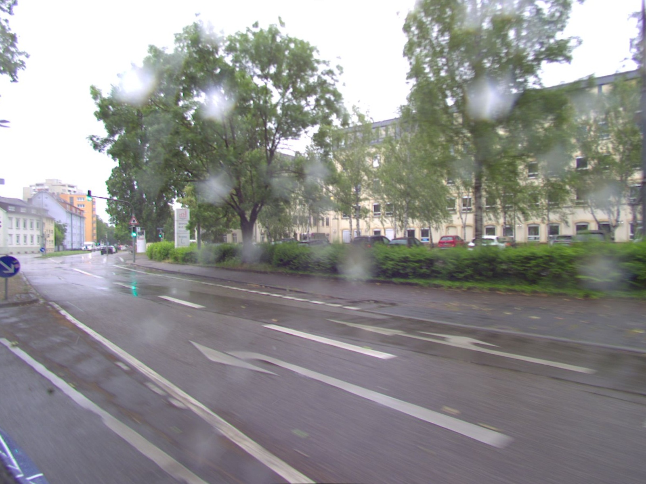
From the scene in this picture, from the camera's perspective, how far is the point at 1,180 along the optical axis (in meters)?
23.9

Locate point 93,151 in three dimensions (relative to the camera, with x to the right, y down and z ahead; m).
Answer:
(-10.05, -3.85, 17.63)

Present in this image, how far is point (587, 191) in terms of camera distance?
122 feet

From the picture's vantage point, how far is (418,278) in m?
14.6

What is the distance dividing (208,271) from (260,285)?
835 centimetres

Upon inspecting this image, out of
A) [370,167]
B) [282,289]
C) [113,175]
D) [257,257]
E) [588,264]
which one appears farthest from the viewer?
[113,175]

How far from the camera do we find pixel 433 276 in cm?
1430

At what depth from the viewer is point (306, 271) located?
18.7 meters

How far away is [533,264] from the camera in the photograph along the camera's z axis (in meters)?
12.3

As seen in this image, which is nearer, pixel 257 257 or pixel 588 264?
pixel 588 264

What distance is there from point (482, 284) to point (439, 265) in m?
1.76

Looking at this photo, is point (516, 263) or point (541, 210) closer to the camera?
point (516, 263)

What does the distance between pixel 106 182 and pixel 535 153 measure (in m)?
72.9

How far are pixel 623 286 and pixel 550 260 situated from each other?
1776 millimetres

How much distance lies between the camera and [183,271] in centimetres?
2437

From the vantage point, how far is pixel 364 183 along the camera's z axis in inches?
1235

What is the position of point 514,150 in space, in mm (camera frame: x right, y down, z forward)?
(6599, -3073, 13863)

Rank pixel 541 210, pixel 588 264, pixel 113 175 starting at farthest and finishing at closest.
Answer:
pixel 113 175
pixel 541 210
pixel 588 264

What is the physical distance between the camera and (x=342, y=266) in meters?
16.8

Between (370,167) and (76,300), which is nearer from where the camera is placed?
(76,300)

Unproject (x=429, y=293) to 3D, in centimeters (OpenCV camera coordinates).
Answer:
(351, 163, 1326)

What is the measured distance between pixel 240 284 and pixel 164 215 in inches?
2425

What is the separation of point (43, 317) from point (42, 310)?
1174 millimetres
